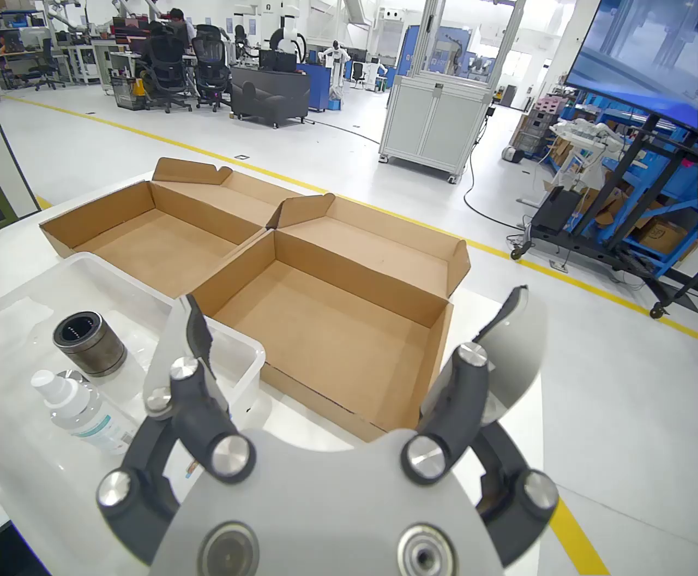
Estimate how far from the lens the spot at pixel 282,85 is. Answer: 2.97 meters
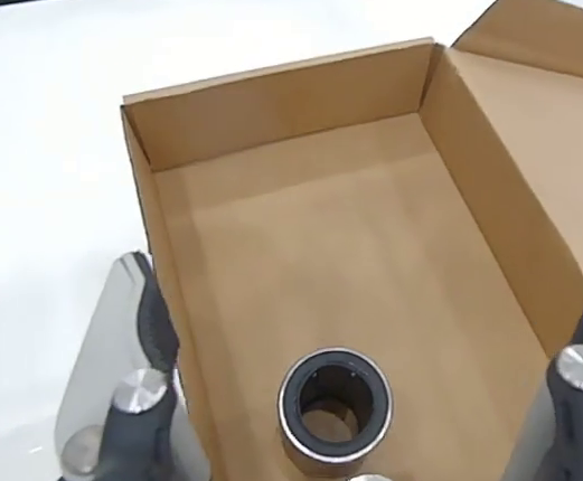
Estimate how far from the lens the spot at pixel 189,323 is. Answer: 0.33 meters
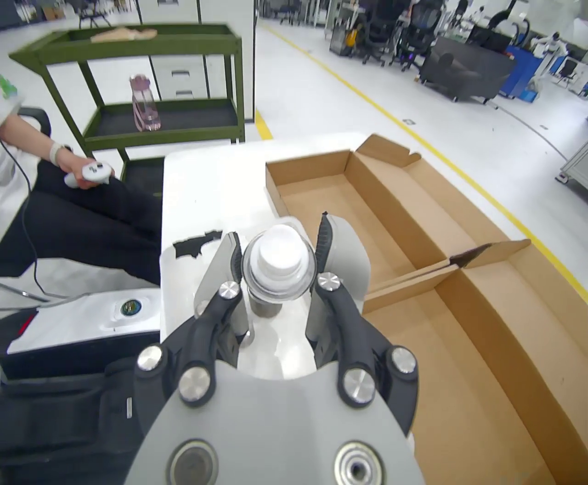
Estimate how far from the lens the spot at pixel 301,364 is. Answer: 0.30 meters
